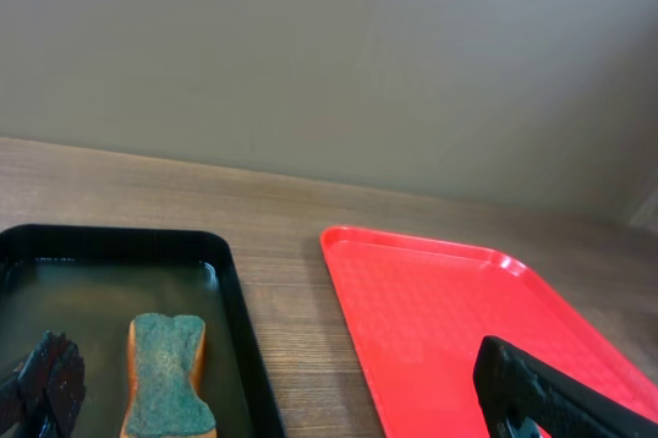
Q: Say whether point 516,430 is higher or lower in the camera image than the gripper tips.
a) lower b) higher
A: a
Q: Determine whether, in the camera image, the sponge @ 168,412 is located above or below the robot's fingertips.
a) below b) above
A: a
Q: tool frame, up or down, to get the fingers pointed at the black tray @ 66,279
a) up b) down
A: b
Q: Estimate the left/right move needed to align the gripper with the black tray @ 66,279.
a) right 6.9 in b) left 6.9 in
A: b
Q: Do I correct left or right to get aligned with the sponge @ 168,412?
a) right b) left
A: b
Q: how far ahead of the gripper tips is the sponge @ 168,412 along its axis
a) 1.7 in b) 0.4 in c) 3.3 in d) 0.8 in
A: c
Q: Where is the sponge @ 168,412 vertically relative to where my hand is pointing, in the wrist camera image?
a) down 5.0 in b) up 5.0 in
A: a
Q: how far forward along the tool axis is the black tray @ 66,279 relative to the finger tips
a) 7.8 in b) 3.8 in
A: a
